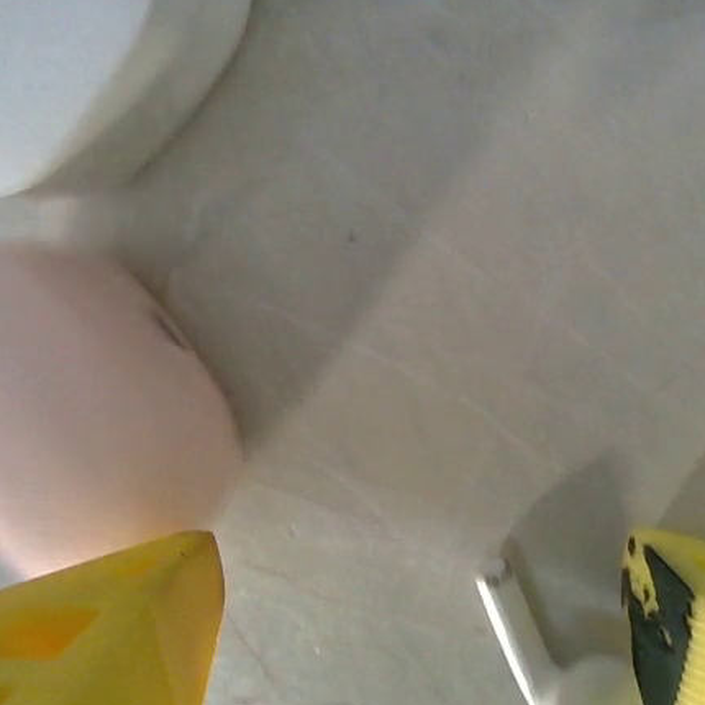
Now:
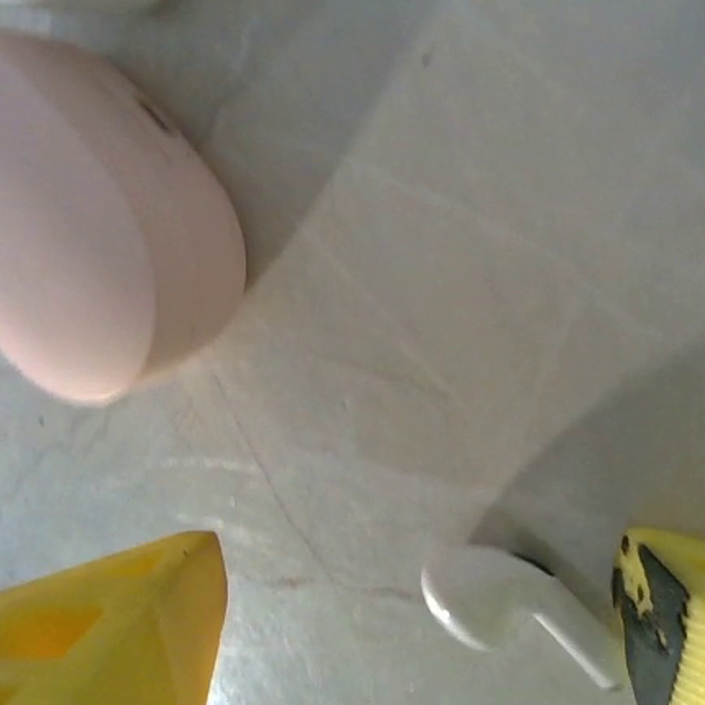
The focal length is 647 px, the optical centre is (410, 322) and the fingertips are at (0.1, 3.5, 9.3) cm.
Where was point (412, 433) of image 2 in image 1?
[353, 555]
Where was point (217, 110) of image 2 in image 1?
[170, 271]
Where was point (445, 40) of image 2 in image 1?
[366, 222]
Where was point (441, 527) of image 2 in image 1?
[384, 641]
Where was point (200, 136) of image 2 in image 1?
[158, 292]
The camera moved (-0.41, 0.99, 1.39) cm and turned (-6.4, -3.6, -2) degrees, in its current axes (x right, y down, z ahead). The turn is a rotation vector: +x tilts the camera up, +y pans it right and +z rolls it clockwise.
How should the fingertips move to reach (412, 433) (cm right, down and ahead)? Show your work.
In image 1: (353, 555)
Lens distortion: small
Without the rotation = (353, 555) rotated by (6.4, 3.6, 2) degrees = (388, 474)
Disparity in y = 474 − 433 = 41 px
Pixels from centre = 474 − 322 = 152 px
Depth = (focal length × move down − pixels from centre × move ahead) / disparity = (647 × 0.99 − 152 × 1.39) / 41 = (640.53 − 211.28) / 41 = 429.25 / 41 = 10.5 cm
Right of the camera = (x − centre x) × depth / focal length = (412 − 410) × 10.5 / 647 = 0.0 cm
Down from the camera = (y − centre y) × depth / focal length = (433 − 322) × 10.5 / 647 = 1.8 cm
Offset = (right, down, depth) − fingertips = (0.0, 1.8, 10.5) − (0.1, 3.5, 9.3) = (-0.1, -1.7, 1.2) cm
Would closing now pinch that exact spot? no
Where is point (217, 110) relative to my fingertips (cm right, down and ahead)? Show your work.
In image 1: (170, 271)
Lens distortion: small
Without the rotation = (170, 271) rotated by (6.4, 3.6, 2) degrees = (215, 192)
Disparity in y = 192 − 110 = 82 px
Pixels from centre = 192 − 322 = -130 px
Depth = (focal length × move down − pixels from centre × move ahead) / disparity = (647 × 0.99 − (-130) × 1.39) / 82 = (640.53 − (-180.7)) / 82 = 821.23 / 82 = 10.0 cm
Right of the camera = (x − centre x) × depth / focal length = (217 − 410) × 10.0 / 647 = -3.0 cm
Down from the camera = (y − centre y) × depth / focal length = (110 − 322) × 10.0 / 647 = -3.3 cm
Offset = (right, down, depth) − fingertips = (-3.0, -3.3, 10.0) − (0.1, 3.5, 9.3) = (-3.1, -6.8, 0.7) cm
Would closing now pinch that exact spot? no
